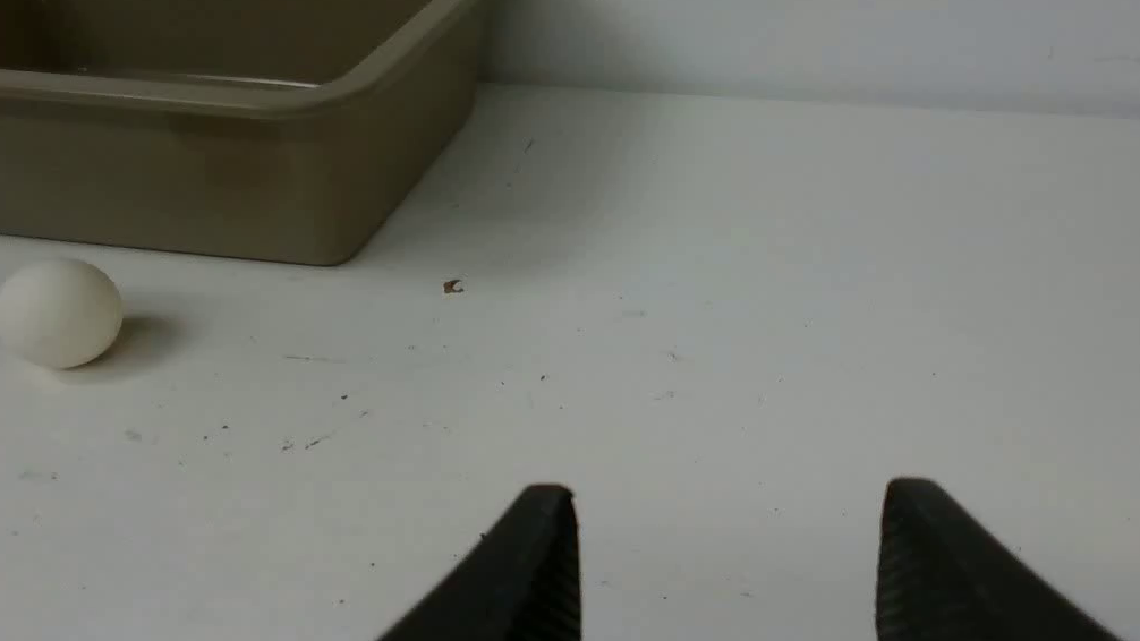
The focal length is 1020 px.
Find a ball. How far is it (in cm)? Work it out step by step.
Location: (58, 313)
Edge pixels: (23, 267), (93, 360)
Apparent span = √((93 - 23)² + (360 - 267)²) = 116 px
Real span ≈ 4.0 cm
Depth = focal length · real span / apparent span = 1020 · 4.0 / 116 = 35.2 cm
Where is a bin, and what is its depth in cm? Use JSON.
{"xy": [326, 91], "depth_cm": 37.7}
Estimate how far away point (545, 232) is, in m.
0.466
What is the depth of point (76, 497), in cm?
32.2
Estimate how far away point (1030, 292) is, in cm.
43.2
